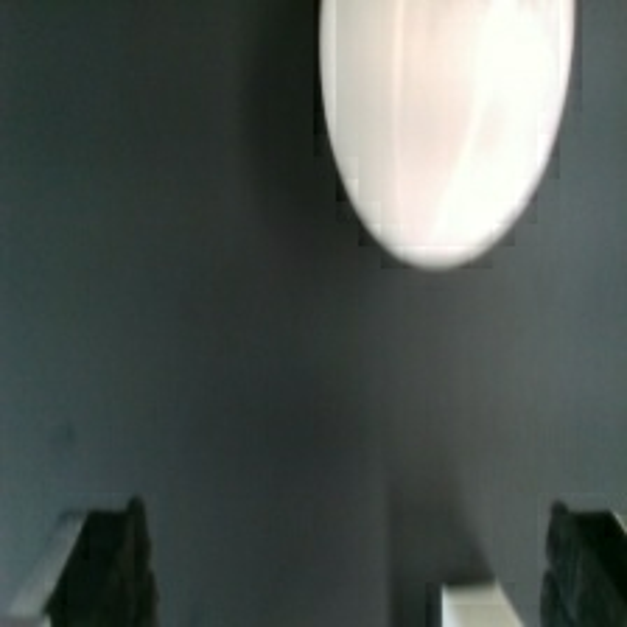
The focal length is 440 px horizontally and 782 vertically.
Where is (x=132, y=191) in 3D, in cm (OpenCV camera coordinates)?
(-5.9, -2.1, 14.2)

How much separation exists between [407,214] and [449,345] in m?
0.052

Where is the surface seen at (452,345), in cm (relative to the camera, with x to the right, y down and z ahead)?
(4.6, 0.7, 15.1)

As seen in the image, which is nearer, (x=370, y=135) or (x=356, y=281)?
(x=370, y=135)

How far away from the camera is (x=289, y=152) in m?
0.145

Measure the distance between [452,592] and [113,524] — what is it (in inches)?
4.67

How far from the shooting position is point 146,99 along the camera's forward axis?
0.462ft

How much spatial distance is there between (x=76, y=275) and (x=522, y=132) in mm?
131

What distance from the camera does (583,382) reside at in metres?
0.155

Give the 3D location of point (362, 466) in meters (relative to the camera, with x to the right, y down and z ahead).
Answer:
(0.015, 0.030, 0.151)

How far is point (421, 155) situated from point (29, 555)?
142 millimetres

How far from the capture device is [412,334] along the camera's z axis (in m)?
0.150

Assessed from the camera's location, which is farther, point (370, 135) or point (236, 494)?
point (236, 494)

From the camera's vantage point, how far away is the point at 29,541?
0.475 ft

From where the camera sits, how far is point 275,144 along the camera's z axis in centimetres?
14.4

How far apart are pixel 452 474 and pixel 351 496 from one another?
0.116 feet

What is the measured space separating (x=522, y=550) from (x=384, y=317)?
0.068 meters

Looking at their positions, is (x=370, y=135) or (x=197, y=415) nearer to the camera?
(x=370, y=135)

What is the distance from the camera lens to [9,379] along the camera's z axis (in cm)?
14.2

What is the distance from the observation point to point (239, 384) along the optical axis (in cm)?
14.7

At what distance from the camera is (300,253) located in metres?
0.147
